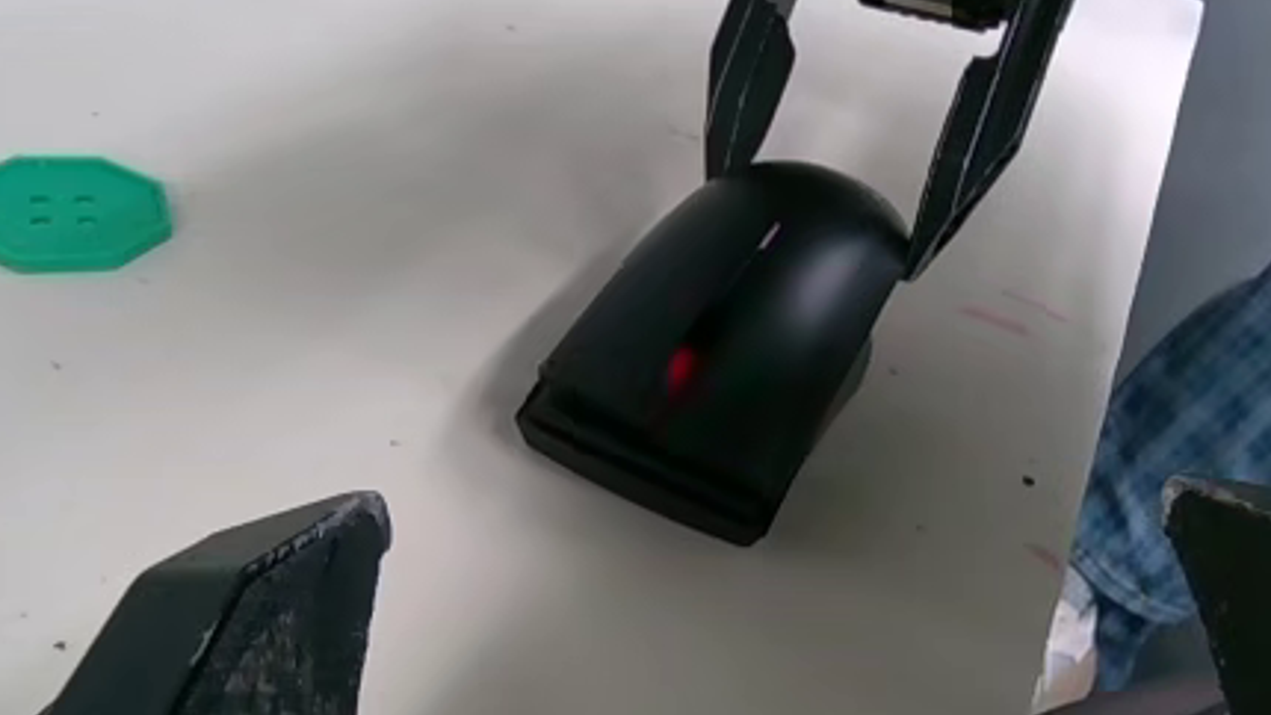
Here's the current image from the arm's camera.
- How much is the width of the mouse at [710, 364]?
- About 5.7 cm, judging by the image.
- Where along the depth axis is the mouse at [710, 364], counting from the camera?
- Close to 23.9 cm.
